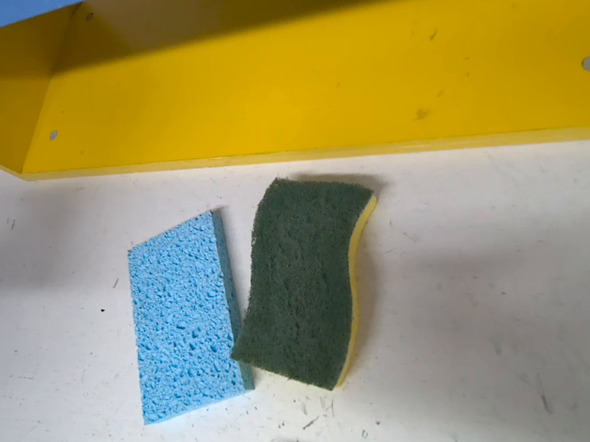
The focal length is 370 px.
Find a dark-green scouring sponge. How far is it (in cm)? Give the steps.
Location: (295, 339)
Edges: (288, 376), (322, 182)
Size in the image = sqrt((322 - 288)**2 + (376 - 182)**2) = 197 px
True size ~ 10.9 cm
Distance = focal length * true size / size in the image = 370 * 10.9 / 197 = 20.5 cm
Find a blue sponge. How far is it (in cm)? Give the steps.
Location: (186, 312)
Edges: (167, 231), (199, 407)
Size in the image = sqrt((199 - 167)**2 + (407 - 231)**2) = 179 px
True size ~ 11.8 cm
Distance = focal length * true size / size in the image = 370 * 11.8 / 179 = 24.4 cm
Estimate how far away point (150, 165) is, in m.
0.298
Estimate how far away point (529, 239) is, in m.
0.197
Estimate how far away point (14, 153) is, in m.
0.347
